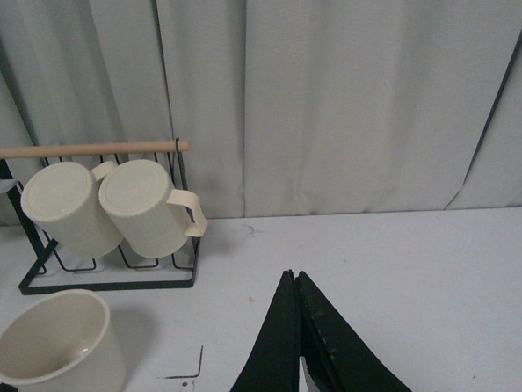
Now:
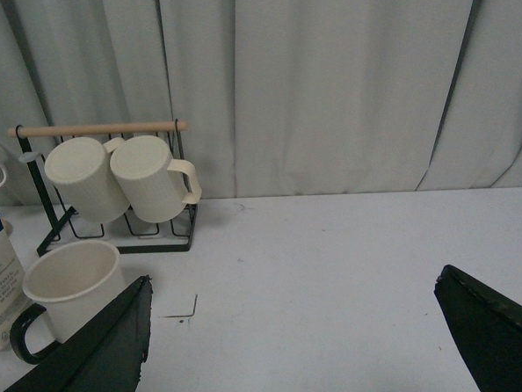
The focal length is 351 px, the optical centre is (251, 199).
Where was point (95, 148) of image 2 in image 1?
[81, 176]
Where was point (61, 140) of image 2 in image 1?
[44, 161]
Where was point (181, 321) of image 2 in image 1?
[184, 384]
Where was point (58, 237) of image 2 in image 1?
[43, 270]
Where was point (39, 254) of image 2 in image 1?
[22, 292]
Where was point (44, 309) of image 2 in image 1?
[15, 390]
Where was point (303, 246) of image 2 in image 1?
[323, 281]
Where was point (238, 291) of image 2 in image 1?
[250, 342]
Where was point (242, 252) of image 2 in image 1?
[254, 289]
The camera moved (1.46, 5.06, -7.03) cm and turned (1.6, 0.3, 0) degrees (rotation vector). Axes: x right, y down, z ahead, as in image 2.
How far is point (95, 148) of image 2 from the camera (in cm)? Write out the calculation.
In image 1: (81, 176)
Lens distortion: small
Without the rotation = (81, 176) rotated by (-1.6, -0.3, 0) degrees = (79, 186)
Shift in y = 186 - 148 = 38 px
Pixels from centre = 186 - 199 = -13 px
Depth = (focal length · move down - pixels from centre · move ahead) / shift = (351 · 5.06 - (-13) · (-7.03)) / 38 = (1776.06 - 91.39) / 38 = 1684.67 / 38 = 44.3 cm
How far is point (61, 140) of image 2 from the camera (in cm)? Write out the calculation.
In image 1: (44, 161)
Lens distortion: small
Without the rotation = (44, 161) rotated by (-1.6, -0.3, 0) degrees = (42, 171)
Shift in y = 171 - 140 = 31 px
Pixels from centre = 171 - 199 = -28 px
Depth = (focal length · move down - pixels from centre · move ahead) / shift = (351 · 5.06 - (-28) · (-7.03)) / 31 = (1776.06 - 196.84) / 31 = 1579.22 / 31 = 50.9 cm
